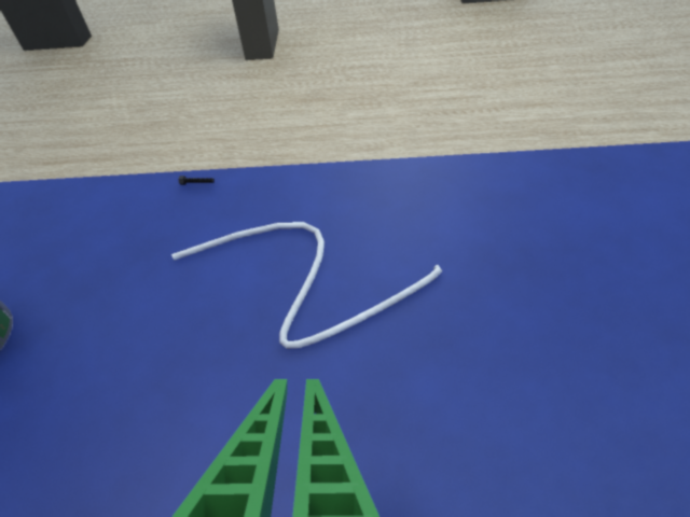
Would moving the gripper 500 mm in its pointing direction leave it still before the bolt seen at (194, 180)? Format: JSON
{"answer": false}

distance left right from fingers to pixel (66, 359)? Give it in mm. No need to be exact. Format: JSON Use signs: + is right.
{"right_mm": -161}

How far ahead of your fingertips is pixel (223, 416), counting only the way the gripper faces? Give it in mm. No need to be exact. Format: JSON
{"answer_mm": 86}

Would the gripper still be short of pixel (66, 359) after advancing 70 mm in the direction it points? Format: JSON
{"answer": true}

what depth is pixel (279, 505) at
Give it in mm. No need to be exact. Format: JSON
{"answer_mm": 236}

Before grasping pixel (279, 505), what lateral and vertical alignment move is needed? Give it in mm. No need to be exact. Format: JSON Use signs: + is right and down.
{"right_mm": -14, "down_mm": 93}

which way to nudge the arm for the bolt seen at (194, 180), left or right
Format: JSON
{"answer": "left"}

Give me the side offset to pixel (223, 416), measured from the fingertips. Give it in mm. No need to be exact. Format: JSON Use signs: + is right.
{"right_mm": -50}

